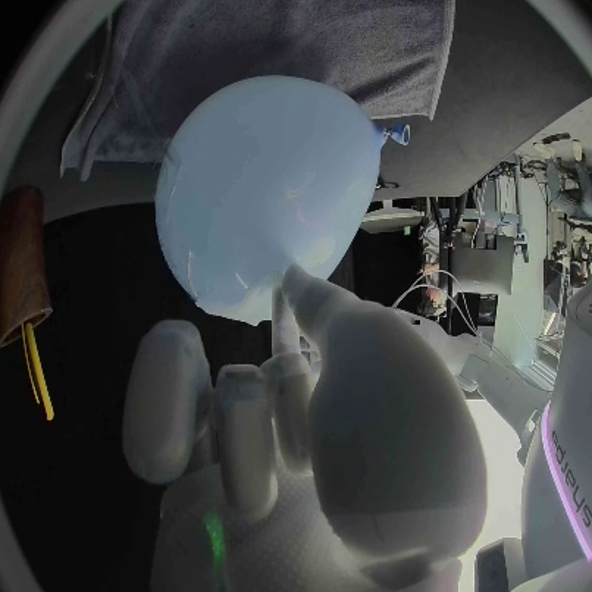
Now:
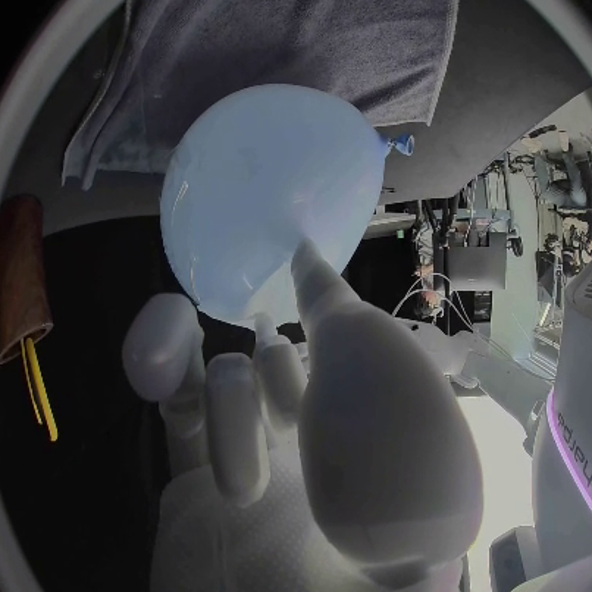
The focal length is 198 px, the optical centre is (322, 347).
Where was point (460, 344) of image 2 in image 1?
[461, 346]
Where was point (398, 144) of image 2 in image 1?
[394, 134]
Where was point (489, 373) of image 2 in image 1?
[489, 378]
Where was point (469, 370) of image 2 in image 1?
[468, 373]
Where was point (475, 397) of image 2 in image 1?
[473, 400]
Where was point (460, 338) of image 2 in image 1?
[462, 340]
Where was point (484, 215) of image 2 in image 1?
[492, 217]
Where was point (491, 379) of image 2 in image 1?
[490, 384]
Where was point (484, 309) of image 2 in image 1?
[488, 312]
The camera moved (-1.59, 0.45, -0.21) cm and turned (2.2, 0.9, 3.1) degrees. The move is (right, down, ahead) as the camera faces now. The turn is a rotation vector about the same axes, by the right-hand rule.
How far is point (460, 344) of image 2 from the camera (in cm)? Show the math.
Match in image 1: (461, 346)
Lens distortion: too large to triangulate
Estimated depth ≈ 43.2 cm
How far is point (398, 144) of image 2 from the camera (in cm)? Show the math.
Match in image 1: (394, 134)
Lens distortion: too large to triangulate
Estimated depth ≈ 12.0 cm
